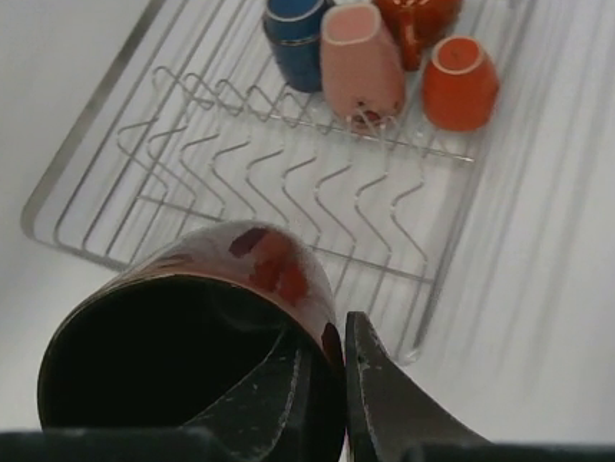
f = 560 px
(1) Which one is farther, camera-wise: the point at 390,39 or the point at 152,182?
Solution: the point at 152,182
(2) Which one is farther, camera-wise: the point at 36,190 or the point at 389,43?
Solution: the point at 36,190
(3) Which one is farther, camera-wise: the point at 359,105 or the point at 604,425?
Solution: the point at 359,105
